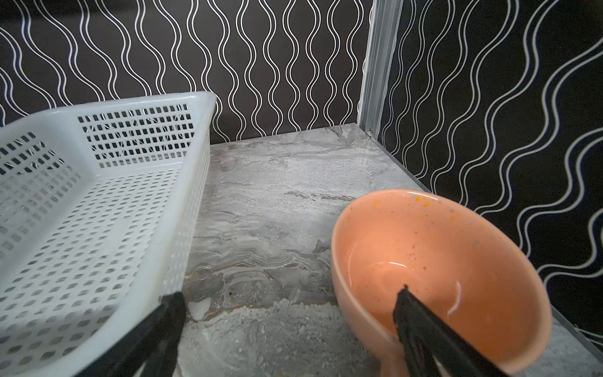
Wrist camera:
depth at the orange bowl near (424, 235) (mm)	182
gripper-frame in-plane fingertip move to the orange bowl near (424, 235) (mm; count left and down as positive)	[-117, 32]
